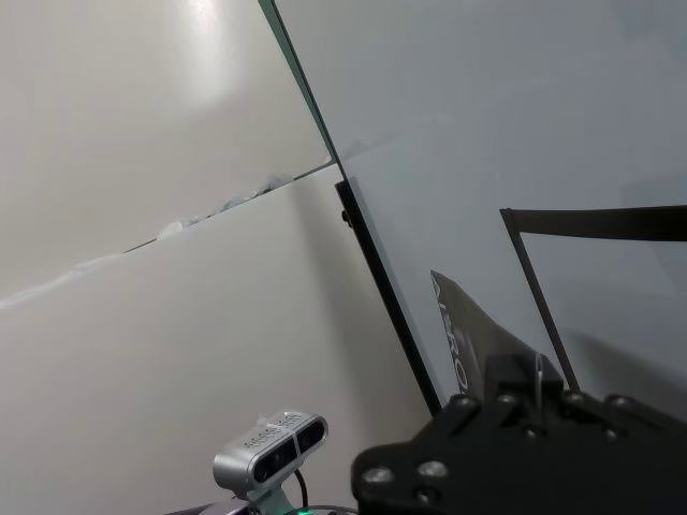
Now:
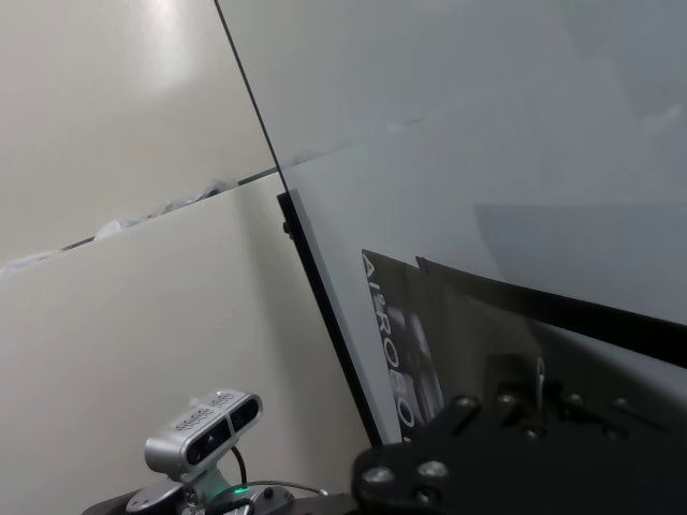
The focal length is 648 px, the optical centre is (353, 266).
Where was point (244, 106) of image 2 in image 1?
[295, 105]
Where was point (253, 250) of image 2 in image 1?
[311, 244]
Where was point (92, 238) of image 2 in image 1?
[154, 240]
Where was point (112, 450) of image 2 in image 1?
[181, 445]
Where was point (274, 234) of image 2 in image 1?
[333, 226]
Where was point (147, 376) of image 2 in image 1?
[212, 371]
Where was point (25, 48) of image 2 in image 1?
[83, 59]
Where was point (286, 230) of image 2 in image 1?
[345, 218]
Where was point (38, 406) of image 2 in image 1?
[108, 404]
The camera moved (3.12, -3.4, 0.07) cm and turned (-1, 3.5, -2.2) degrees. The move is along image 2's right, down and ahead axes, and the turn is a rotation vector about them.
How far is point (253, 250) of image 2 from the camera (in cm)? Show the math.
In image 1: (311, 244)
Lens distortion: small
Without the rotation = (311, 244) rotated by (1, -3.5, 2.2) degrees = (272, 230)
Disparity in y = 230 - 250 = -20 px
Pixels from centre = 230 - 266 = -36 px
Depth = (focal length × move down - pixels from centre × move ahead) / disparity = (648 × (-3.4) - (-36) × 0.07) / (-20) = (-2203.2 - (-2.52)) / (-20) = -2200.68 / (-20) = 110.0 cm
